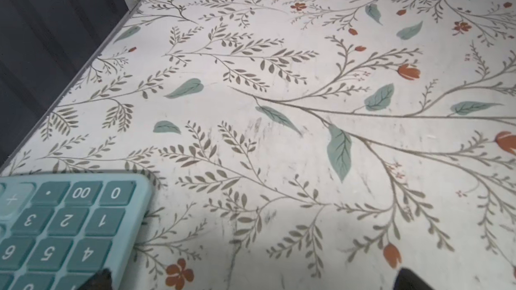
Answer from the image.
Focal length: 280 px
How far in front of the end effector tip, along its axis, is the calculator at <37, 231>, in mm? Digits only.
51
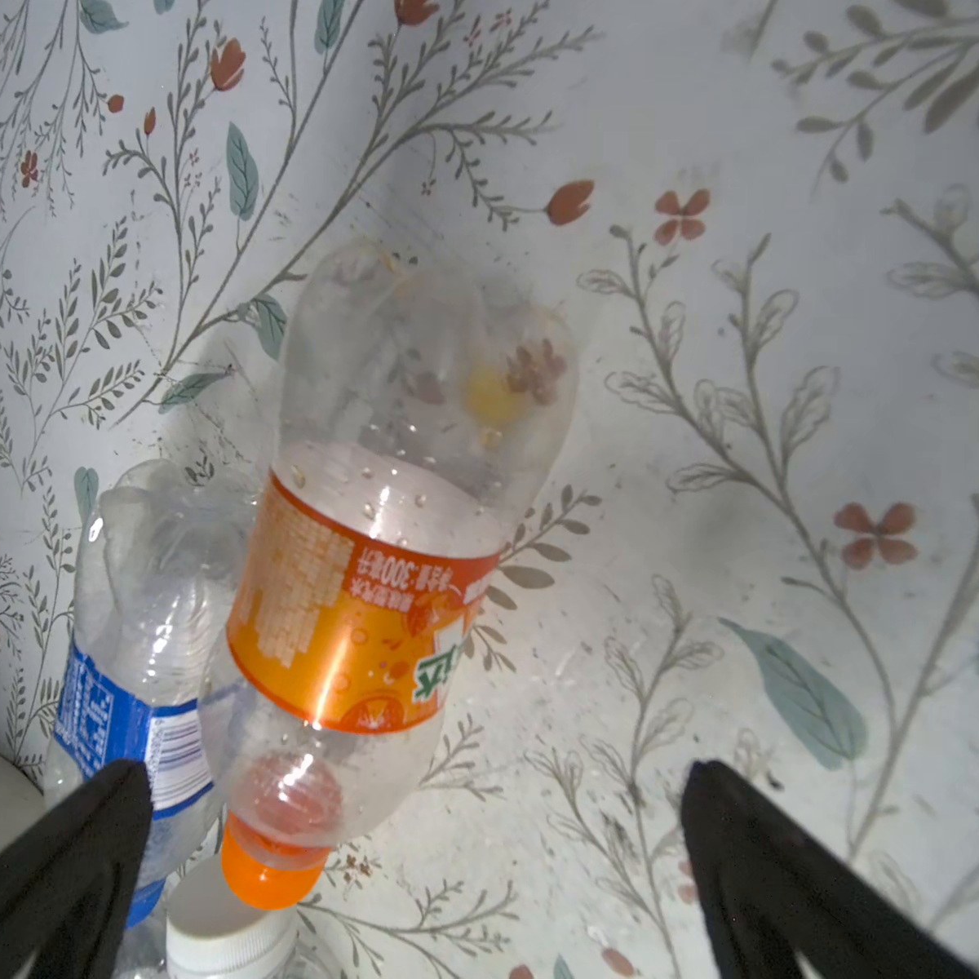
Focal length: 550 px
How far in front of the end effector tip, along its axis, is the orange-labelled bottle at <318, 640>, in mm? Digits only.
23
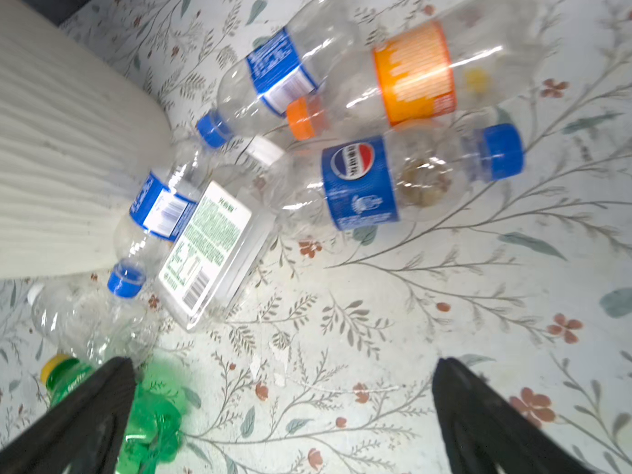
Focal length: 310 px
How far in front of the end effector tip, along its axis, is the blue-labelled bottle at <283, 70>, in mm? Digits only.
190
